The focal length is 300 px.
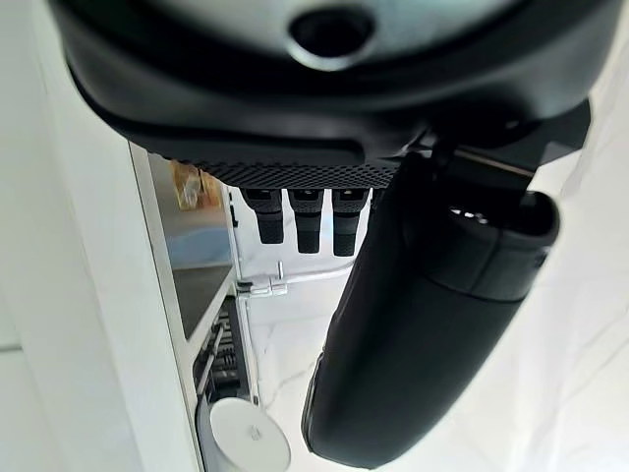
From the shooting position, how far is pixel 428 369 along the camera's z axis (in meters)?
0.075

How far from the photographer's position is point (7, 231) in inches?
5.96

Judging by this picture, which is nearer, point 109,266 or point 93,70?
point 93,70

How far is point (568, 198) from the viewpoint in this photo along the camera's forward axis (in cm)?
76.3

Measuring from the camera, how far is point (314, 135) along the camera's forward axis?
61 mm

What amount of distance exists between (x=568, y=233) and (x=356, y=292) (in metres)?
0.948

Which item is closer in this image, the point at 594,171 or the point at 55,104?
the point at 55,104

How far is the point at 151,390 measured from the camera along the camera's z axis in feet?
0.721

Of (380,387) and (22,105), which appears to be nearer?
(380,387)

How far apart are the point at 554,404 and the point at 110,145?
1.213 meters

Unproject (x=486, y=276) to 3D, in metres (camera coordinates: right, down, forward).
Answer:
(0.032, 0.006, 0.060)

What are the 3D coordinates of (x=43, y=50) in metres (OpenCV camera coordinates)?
(-0.125, -0.087, 0.127)

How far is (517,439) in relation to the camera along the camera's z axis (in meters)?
0.909

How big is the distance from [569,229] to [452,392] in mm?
928

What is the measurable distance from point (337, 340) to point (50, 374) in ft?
0.669

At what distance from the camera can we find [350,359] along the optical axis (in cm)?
8.0

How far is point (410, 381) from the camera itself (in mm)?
78
